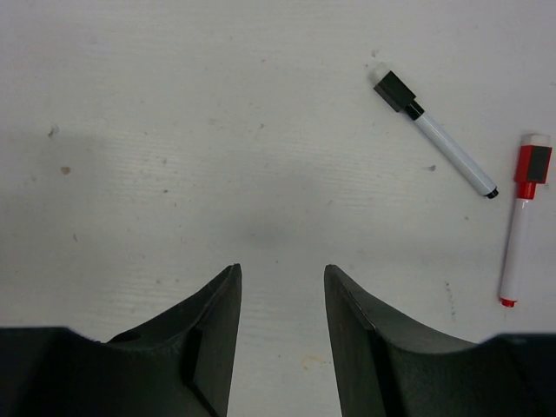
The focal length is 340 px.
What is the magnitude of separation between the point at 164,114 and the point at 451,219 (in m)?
0.202

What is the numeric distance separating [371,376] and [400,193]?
0.173 m

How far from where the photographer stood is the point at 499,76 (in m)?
0.215

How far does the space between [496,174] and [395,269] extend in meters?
0.090

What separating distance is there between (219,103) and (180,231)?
0.089m

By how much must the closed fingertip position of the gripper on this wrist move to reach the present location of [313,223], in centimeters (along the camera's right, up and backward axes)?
(2.0, 1.1, -7.9)

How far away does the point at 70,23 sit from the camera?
0.729 feet

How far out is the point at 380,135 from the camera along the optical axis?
0.728ft

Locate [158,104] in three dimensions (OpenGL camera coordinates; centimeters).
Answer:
(-8.4, 7.2, -22.5)

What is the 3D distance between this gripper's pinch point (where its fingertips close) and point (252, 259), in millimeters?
87

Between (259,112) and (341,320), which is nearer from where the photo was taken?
(341,320)

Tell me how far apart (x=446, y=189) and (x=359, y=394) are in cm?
17.8

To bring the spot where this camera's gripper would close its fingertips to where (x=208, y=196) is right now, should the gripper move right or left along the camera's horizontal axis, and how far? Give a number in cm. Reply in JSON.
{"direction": "left", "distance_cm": 5.0}

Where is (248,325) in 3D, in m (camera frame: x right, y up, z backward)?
(-0.025, -0.077, -0.237)

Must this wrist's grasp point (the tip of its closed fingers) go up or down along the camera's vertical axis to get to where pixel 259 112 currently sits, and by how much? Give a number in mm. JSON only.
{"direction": "up", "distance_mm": 84}

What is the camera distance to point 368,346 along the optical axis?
0.071 metres

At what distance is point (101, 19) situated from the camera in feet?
0.726

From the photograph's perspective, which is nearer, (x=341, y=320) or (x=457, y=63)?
(x=341, y=320)

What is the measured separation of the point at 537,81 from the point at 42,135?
328 mm

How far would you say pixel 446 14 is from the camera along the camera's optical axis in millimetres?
213

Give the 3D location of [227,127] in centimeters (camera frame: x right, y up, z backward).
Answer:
(-3.8, 5.7, -22.5)

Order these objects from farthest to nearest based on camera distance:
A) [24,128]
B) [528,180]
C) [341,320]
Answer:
[24,128] → [528,180] → [341,320]

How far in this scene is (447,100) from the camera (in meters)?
0.218

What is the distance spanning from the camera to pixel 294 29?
0.713 feet

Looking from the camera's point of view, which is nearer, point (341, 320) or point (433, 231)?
point (341, 320)

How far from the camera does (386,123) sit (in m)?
0.221

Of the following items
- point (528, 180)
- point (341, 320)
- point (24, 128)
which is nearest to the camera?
point (341, 320)
